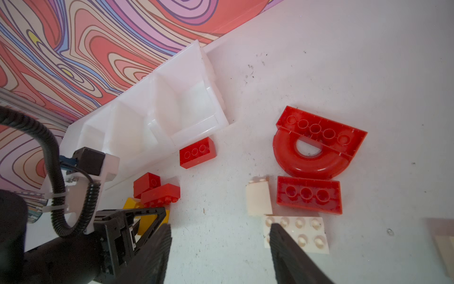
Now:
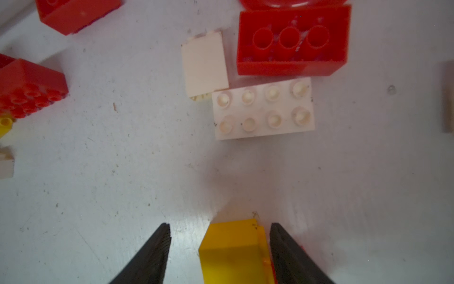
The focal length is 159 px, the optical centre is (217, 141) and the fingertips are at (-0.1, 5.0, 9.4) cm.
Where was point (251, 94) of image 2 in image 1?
[286, 222]
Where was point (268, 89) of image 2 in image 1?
[296, 220]
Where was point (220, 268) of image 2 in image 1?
out of view
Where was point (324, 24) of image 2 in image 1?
[325, 189]
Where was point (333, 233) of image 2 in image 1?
out of view
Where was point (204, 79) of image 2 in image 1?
[258, 206]
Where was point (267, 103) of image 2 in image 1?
[296, 228]
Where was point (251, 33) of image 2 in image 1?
[284, 187]
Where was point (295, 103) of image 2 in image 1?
[314, 232]
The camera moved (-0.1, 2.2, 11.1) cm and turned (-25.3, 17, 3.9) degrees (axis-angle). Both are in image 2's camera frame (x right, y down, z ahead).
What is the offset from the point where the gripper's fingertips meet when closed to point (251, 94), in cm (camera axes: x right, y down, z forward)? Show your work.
In image 1: (286, 222)
Lens distortion: small, but non-square pixels can throw off triangulation
Depth ≈ 10.3 cm
Right of the camera ≈ 2.2 cm
Down from the camera ≈ -2.8 cm
Offset = (right, down, depth) - fingertips = (2.2, -2.8, 10.3) - (-0.1, 5.0, 9.4) = (2.3, -7.8, 0.9) cm
Is that point where the fingertips would close? no
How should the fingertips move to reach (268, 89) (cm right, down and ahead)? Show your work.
In image 1: (296, 220)
Lens distortion: small, but non-square pixels can throw off triangulation
Depth ≈ 9.9 cm
Right of the camera ≈ 3.2 cm
Down from the camera ≈ -3.0 cm
Offset = (right, down, depth) - fingertips = (3.2, -3.0, 9.9) - (-0.1, 5.0, 9.4) = (3.3, -8.0, 0.5) cm
Is that point where the fingertips would close? no
